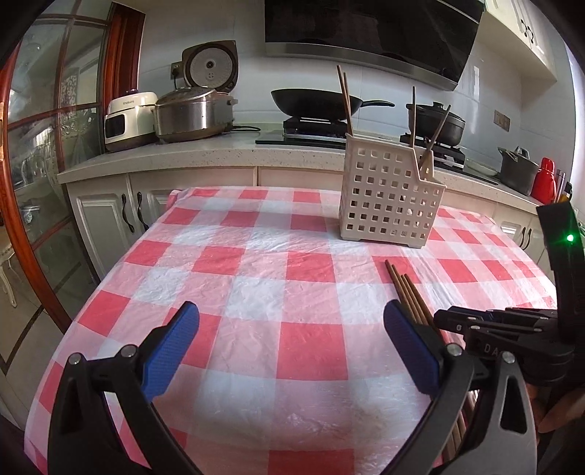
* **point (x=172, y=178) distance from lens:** 50.2 cm
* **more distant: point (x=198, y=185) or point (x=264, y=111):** point (x=264, y=111)
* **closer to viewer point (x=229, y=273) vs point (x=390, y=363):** point (x=390, y=363)
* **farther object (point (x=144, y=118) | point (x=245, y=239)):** point (x=144, y=118)
